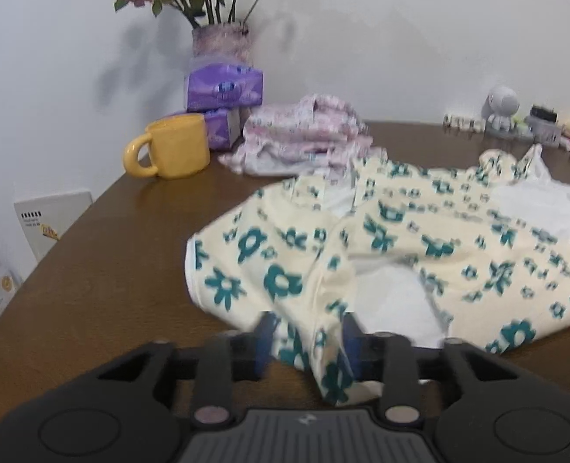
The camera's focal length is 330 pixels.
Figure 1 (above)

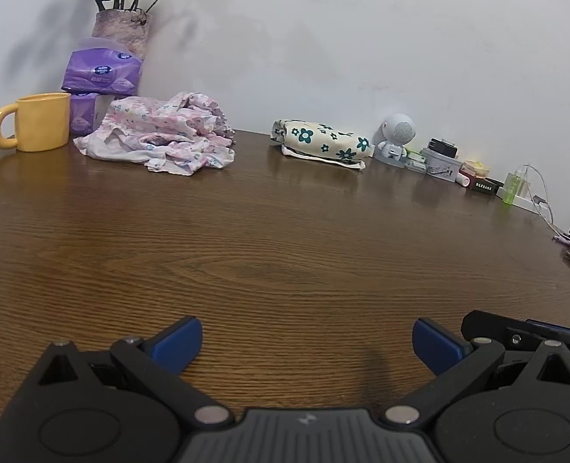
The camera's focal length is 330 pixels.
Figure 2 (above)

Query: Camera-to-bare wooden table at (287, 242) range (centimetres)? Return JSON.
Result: {"value_cm": 27.5}
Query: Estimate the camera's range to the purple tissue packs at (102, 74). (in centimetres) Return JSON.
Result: {"value_cm": 43.1}
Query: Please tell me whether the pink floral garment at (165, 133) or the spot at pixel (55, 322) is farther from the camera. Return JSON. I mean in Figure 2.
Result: {"value": "pink floral garment at (165, 133)"}
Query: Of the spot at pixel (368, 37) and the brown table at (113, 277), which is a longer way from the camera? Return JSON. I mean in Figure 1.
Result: {"value": "spot at pixel (368, 37)"}
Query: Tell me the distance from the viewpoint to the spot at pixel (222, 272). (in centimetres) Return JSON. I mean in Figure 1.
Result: {"value_cm": 23.3}
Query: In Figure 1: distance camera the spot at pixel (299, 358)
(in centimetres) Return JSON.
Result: {"value_cm": 18.7}
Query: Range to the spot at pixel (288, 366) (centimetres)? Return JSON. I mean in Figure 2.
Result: {"value_cm": 15.5}
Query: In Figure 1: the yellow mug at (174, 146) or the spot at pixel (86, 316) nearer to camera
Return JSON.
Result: {"value": "spot at pixel (86, 316)"}
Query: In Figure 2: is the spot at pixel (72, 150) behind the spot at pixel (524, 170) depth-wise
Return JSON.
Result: {"value": false}
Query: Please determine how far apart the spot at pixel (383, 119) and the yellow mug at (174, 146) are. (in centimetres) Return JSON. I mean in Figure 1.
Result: {"value_cm": 52.4}
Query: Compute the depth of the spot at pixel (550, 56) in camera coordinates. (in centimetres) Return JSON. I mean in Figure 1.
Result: {"value_cm": 58.2}
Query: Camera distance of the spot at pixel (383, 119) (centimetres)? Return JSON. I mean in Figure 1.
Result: {"value_cm": 74.6}
